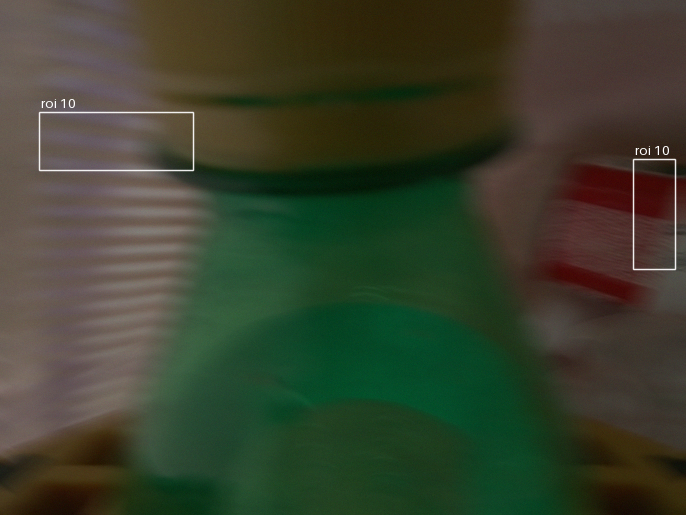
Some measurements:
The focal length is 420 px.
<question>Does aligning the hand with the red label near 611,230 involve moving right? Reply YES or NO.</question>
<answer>YES.</answer>
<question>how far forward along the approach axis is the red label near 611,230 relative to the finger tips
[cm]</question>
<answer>8.2 centimeters.</answer>
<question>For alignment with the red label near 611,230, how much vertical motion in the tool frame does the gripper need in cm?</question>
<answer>Up: 0.8 centimeters.</answer>
